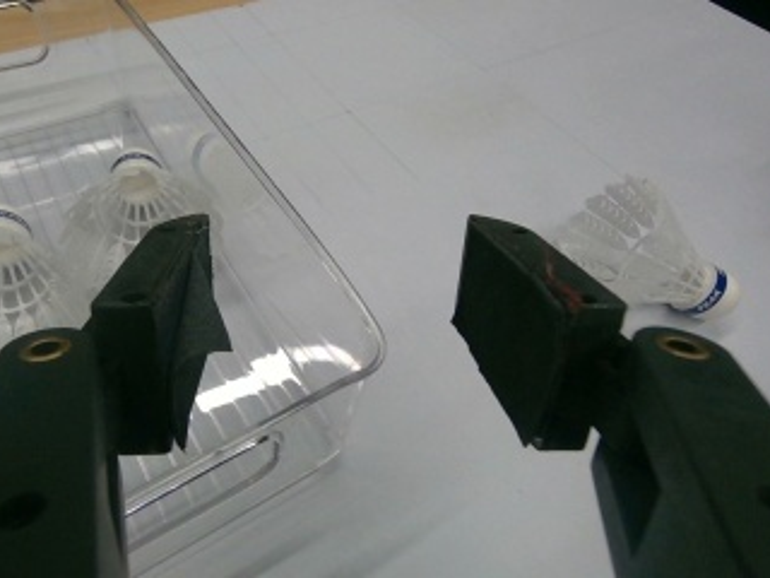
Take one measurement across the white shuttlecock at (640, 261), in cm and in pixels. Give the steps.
True size ≈ 6.9 cm
Endpoints: (590, 197), (679, 311)
Apparent size = √((679 - 590)² + (311 - 197)²) = 145 px
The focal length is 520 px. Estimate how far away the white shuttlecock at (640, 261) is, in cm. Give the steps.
Distance = focal length × true size / apparent size = 520 × 6.9 / 145 = 24.7 cm
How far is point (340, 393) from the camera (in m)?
0.14
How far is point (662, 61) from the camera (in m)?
0.41
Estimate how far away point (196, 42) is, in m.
0.37
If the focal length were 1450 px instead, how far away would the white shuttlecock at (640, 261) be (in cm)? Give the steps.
Distance = focal length × true size / apparent size = 1450 × 6.9 / 145 = 69.0 cm
